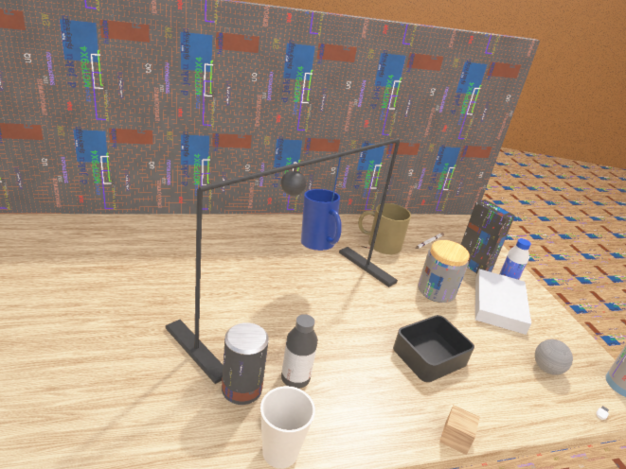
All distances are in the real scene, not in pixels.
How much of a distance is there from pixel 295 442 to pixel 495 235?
0.706 m

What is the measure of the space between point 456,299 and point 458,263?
4.59 inches

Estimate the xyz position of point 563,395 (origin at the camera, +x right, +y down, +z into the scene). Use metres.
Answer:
(0.464, 0.298, 0.891)

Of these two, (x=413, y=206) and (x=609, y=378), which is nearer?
(x=609, y=378)

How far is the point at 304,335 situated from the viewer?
30.39 inches

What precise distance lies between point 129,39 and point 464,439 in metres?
0.966

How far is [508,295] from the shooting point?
108.2cm

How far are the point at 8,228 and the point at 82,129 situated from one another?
276 millimetres

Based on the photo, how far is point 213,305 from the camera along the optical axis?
3.174ft

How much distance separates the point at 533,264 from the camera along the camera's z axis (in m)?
2.602

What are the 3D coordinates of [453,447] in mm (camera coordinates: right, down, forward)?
(221, 336, 763)

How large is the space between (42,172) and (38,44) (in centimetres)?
27.8

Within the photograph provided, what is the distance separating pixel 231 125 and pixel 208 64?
14.5cm

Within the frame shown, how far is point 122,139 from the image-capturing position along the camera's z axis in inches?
43.42

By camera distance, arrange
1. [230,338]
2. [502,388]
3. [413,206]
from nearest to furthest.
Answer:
[230,338] < [502,388] < [413,206]

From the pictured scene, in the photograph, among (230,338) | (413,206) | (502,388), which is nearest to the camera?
(230,338)

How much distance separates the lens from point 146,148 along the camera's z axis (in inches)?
44.38

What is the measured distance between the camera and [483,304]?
1.040 meters

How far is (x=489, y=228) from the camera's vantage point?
1137 millimetres

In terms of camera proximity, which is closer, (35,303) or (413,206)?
(35,303)

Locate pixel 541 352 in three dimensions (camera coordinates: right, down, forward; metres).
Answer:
(0.433, 0.224, 0.916)

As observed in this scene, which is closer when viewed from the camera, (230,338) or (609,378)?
(230,338)

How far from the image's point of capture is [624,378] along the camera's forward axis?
899 mm
